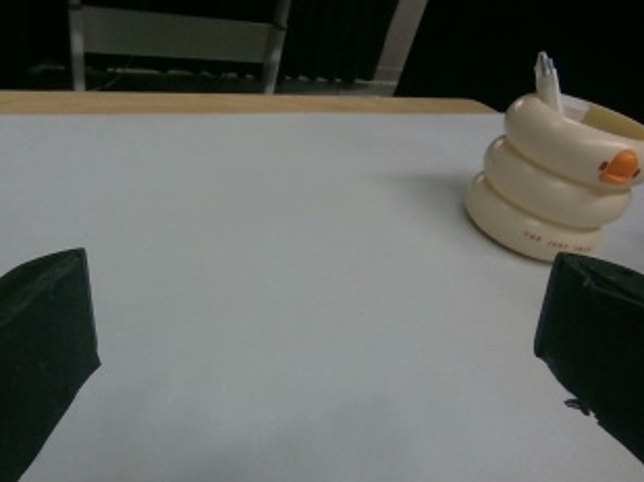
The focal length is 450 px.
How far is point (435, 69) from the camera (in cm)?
139.2
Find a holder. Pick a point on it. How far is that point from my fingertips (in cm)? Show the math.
Where the fingertips would meet: at (313, 276), depth ≈ 11.2 cm
Holder: at (559, 188), depth ≈ 29.8 cm
Ahead = object depth - fingertip depth = 29.8 - 11.2 = 18.6 cm
Right of the fingertips ≈ 18.2 cm
Down from the fingertips ≈ -4.7 cm
Total distance = √(ahead² + right² + down²) = √(18.6² + 18.2² + (-4.7)²) = 26.4 cm
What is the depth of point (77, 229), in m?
0.255
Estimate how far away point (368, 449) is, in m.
0.187
